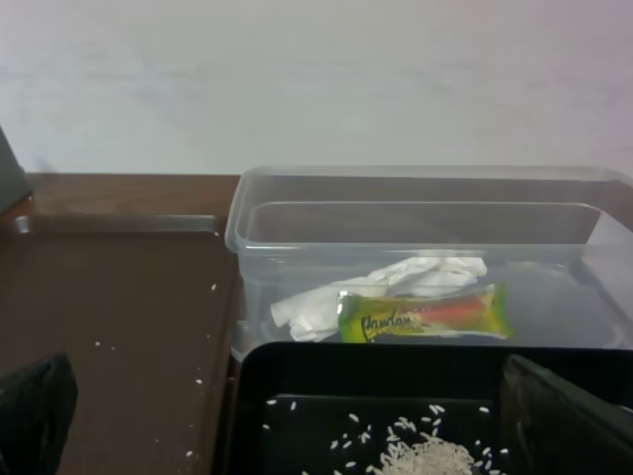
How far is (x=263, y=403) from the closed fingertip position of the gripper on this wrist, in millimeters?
207

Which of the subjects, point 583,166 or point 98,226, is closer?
point 98,226

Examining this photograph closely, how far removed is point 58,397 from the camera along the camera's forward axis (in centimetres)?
8.6

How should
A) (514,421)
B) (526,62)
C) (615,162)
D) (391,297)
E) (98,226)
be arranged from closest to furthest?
1. (514,421)
2. (391,297)
3. (98,226)
4. (526,62)
5. (615,162)

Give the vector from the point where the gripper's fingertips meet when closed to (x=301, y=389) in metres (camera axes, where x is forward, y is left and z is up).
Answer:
(0.196, 0.002, -0.069)

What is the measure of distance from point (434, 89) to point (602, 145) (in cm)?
24.8

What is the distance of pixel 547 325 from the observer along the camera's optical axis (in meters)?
0.32

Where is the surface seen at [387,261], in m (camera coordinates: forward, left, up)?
(0.277, -0.044, -0.015)

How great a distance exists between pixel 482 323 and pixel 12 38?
2.083 feet

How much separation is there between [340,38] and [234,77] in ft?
0.47

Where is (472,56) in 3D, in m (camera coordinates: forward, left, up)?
(0.548, -0.194, 0.226)

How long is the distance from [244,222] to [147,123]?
0.35 metres

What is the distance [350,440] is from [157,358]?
0.15 meters

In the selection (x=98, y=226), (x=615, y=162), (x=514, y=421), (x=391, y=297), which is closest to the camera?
(x=514, y=421)

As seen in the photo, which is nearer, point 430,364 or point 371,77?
point 430,364

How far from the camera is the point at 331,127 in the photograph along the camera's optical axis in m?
0.58

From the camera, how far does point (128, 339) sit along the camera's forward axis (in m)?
0.33

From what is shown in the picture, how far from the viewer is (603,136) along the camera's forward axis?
60.5 cm

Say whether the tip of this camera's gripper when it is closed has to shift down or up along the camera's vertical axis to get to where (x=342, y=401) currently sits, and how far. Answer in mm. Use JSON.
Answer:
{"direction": "down", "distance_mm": 76}

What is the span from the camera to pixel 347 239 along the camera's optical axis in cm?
41.3

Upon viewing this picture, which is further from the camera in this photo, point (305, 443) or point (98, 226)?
point (98, 226)

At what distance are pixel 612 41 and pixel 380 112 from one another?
0.28 m

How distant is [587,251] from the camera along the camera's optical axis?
0.913ft

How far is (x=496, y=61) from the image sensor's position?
0.55m

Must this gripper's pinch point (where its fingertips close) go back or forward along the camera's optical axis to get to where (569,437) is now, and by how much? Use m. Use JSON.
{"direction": "back", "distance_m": 0.018}

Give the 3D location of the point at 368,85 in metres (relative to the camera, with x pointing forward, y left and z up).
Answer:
(0.560, -0.066, 0.197)

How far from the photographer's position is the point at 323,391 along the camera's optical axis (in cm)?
29.2
